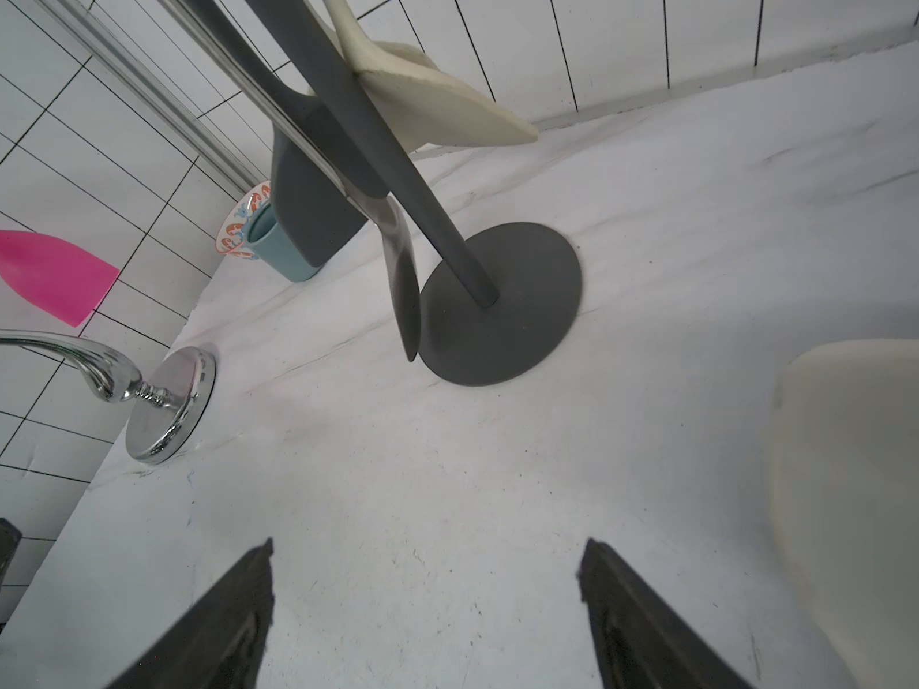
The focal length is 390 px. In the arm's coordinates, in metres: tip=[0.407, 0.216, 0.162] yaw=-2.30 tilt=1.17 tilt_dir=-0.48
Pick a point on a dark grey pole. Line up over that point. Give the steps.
Dark grey pole: pixel (293, 27)
Where the gripper would land: (567, 612)
Error right in the image ≈ -0.025 m
Error up in the image ≈ 0.183 m
Image right, in the arm's axes = (cos(yaw), sin(yaw)) = (cos(-2.30), sin(-2.30)) = (-0.666, -0.746)
Image up, in the arm's axes = (-sin(yaw), cos(yaw)) = (0.746, -0.666)
Move = error right · image right + error up · image up = -0.025 · (-0.666, -0.746) + 0.183 · (0.746, -0.666) = (0.153, -0.103) m
New position = tip + move = (0.407, 0.216) + (0.153, -0.103) = (0.560, 0.113) m
Length of the move = √(0.153² + (-0.103)²) = 0.184 m
Lined up before moving (within 0.02 m)? 0.184 ≥ 0.02, so no
